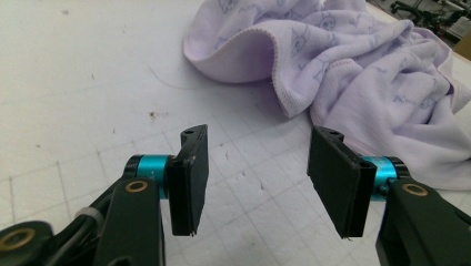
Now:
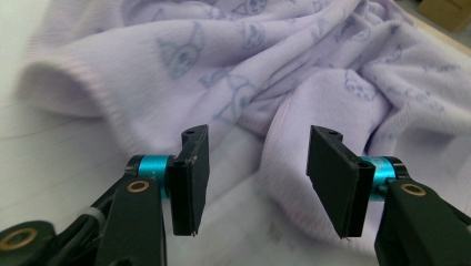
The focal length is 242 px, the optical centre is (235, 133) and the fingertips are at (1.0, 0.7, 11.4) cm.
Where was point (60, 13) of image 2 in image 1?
[204, 21]
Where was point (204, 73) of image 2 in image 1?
[301, 62]
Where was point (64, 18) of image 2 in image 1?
[208, 24]
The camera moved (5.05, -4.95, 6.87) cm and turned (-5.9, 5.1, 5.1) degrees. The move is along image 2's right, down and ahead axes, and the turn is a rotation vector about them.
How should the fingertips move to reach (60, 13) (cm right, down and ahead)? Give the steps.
Match in image 1: (204, 21)
Lens distortion: small
Without the rotation = (204, 21) rotated by (5.9, -5.1, -5.1) degrees = (168, -9)
Disparity in x = 168 - 60 = 108 px
Pixels from centre = 168 - 235 = -67 px
Depth = (focal length * move right - pixels from centre * move ahead) / disparity = (242 * 5.05 - (-67) * 6.87) / 108 = (1222.1 - (-460.29)) / 108 = 1682.39 / 108 = 15.6 cm
Right of the camera = (x - centre x) * depth / focal length = (60 - 235) * 15.6 / 242 = -11.3 cm
Down from the camera = (y - centre y) * depth / focal length = (13 - 133) * 15.6 / 242 = -7.7 cm
Offset = (right, down, depth) - fingertips = (-11.3, -7.7, 15.6) - (1.0, 0.7, 11.4) = (-12.3, -8.4, 4.2) cm
Between the fingers? no
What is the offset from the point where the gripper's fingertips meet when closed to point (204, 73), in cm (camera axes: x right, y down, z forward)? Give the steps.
Match in image 1: (301, 62)
Lens distortion: small
Without the rotation = (301, 62) rotated by (5.9, -5.1, -5.1) degrees = (273, 31)
Disparity in x = 273 - 204 = 69 px
Pixels from centre = 273 - 235 = 38 px
Depth = (focal length * move right - pixels from centre * move ahead) / disparity = (242 * 5.05 - 38 * 6.87) / 69 = (1222.1 - 261.06) / 69 = 961.04 / 69 = 13.9 cm
Right of the camera = (x - centre x) * depth / focal length = (204 - 235) * 13.9 / 242 = -1.8 cm
Down from the camera = (y - centre y) * depth / focal length = (73 - 133) * 13.9 / 242 = -3.4 cm
Offset = (right, down, depth) - fingertips = (-1.8, -3.4, 13.9) - (1.0, 0.7, 11.4) = (-2.8, -4.1, 2.5) cm
Between the fingers? no
